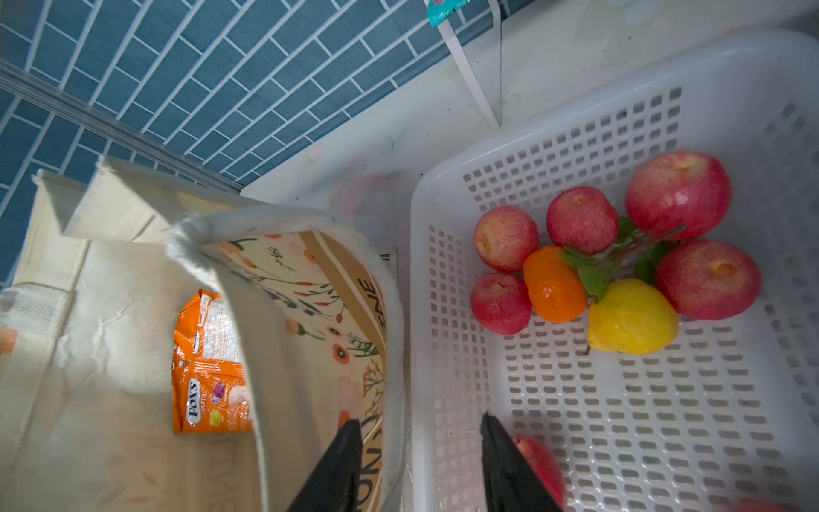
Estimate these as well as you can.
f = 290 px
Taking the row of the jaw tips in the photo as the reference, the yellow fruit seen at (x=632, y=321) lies above it.
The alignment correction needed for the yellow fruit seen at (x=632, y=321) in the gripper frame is 15.5 cm right and 3.6 cm down.
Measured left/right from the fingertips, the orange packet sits 19.7 cm left.
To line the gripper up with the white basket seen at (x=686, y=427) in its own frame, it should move 20.2 cm right and 10.7 cm down.
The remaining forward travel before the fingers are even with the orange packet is 13.9 cm.
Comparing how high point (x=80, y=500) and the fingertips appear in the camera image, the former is lower.
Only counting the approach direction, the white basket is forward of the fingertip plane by 7.7 cm.
